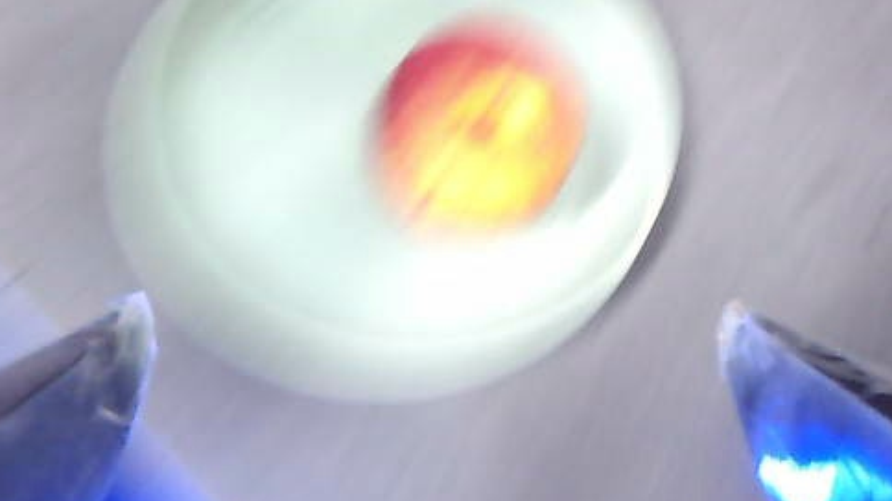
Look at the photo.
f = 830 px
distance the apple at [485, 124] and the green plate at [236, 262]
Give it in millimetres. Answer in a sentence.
Measured in 3D, the distance from the apple at [485, 124] to the green plate at [236, 262] is 117 mm.
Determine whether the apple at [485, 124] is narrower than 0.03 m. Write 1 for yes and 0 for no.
0
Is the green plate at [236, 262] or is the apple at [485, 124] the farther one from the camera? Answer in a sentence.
Looking at the green plate at [236, 262] and the apple at [485, 124], the one further back is the green plate.
